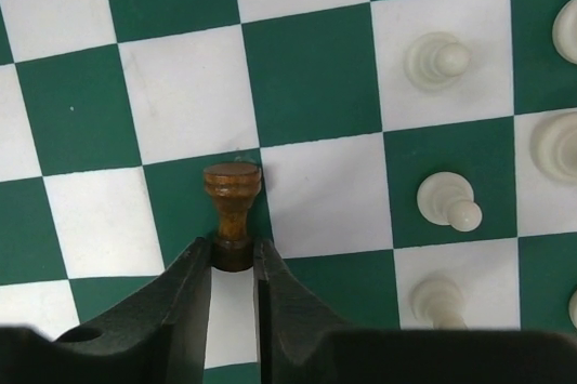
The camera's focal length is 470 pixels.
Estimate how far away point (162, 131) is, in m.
0.145
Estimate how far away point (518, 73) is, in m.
0.129
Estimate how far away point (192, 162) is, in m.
0.147
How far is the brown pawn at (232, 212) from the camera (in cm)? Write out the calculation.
Actual size ≈ 3.3 cm
Opposite edges: (232, 162), (232, 270)
Apparent size = 270 − 162 = 108 px
Distance from the camera = focal length × actual size / apparent size = 470 × 3.3 / 108 = 14.4 cm
